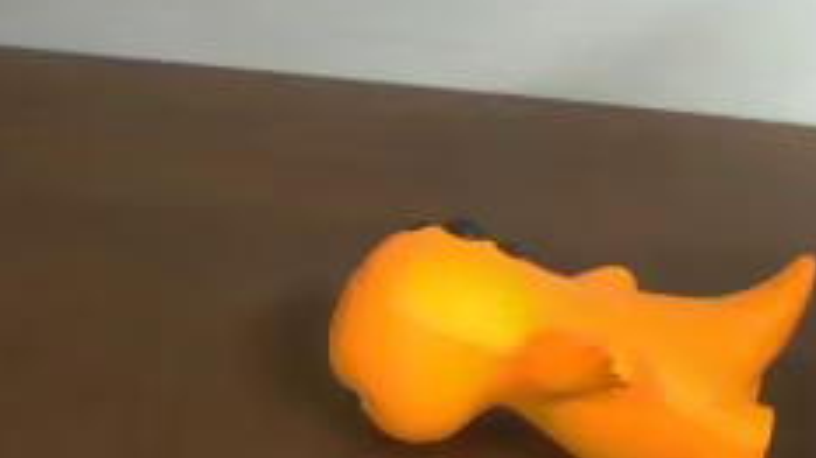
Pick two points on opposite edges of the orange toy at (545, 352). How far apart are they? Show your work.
Physical size: about 12.9 cm
Endpoints: (334, 331), (763, 374)
Size in the image = sqrt((763 - 334)^2 + (374 - 331)^2) = 431 px
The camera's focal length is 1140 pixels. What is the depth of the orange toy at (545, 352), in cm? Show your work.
Distance = focal length * physical size / size in the image = 1140 * 12.9 / 431 = 34.1 cm
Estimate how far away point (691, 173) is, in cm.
55.9
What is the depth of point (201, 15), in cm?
60.5
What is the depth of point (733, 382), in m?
0.334
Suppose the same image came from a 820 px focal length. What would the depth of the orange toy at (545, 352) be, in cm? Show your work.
Distance = focal length * physical size / size in the image = 820 * 12.9 / 431 = 24.5 cm
